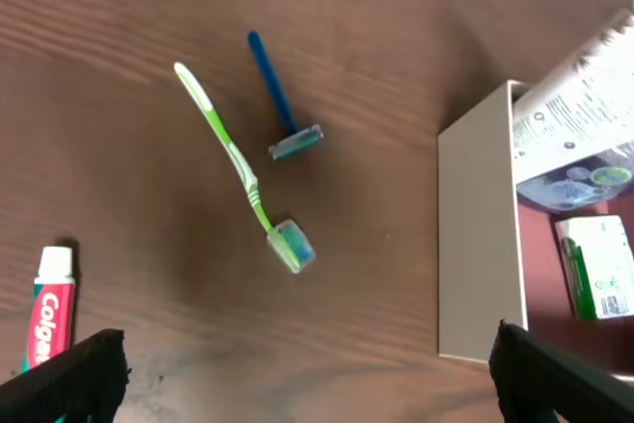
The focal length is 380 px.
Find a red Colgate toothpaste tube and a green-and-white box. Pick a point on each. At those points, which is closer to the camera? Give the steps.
Red Colgate toothpaste tube: pixel (52, 317), depth ≈ 23.2 cm
Green-and-white box: pixel (602, 268), depth ≈ 32.2 cm
Comparison: 23.2 < 32.2
Closer: red Colgate toothpaste tube
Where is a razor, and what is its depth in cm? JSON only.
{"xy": [281, 97], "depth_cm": 31.8}
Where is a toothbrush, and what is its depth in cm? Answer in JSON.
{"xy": [241, 169], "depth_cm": 29.1}
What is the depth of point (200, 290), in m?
0.273
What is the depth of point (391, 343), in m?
0.295
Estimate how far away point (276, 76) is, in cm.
32.3
